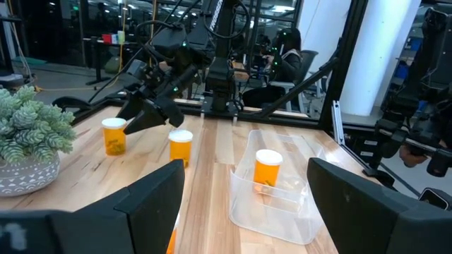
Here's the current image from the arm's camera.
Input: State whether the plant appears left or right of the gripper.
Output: Left.
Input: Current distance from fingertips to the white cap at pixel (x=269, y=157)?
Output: About 29 cm.
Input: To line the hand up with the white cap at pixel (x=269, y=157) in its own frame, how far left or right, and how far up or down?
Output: Right: 6 cm and down: 12 cm.
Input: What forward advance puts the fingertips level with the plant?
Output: About 18 cm.
